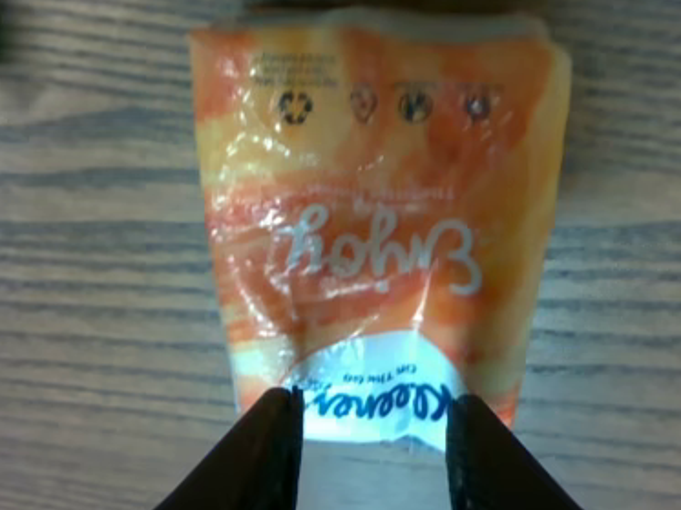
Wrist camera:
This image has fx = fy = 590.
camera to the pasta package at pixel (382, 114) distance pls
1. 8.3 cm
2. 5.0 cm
1. 8.3 cm

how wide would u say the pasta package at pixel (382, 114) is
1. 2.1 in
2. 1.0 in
1. 2.1 in

